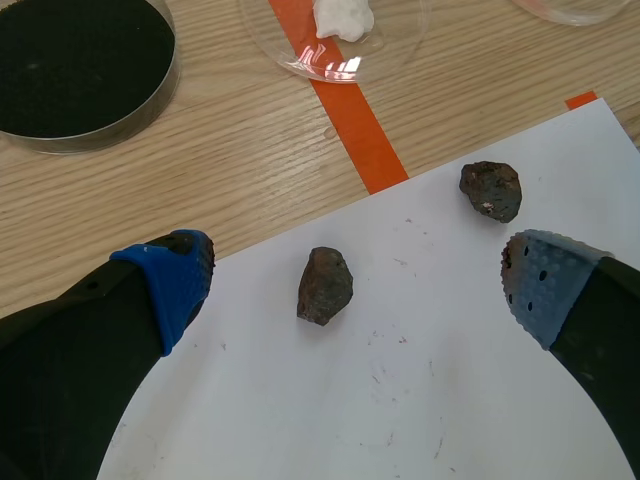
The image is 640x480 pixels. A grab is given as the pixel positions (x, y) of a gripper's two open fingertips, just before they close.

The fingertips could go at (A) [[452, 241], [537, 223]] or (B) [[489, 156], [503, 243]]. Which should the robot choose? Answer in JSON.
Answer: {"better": "B", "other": "slips"}

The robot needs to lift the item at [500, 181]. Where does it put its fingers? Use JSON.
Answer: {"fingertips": [[441, 200], [526, 189]]}

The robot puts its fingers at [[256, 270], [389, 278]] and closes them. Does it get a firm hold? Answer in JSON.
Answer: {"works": true}

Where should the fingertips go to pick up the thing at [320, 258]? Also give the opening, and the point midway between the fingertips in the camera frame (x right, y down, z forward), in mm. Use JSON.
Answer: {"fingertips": [[269, 280], [376, 294]], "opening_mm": 41, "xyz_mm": [0, 15, 148]}

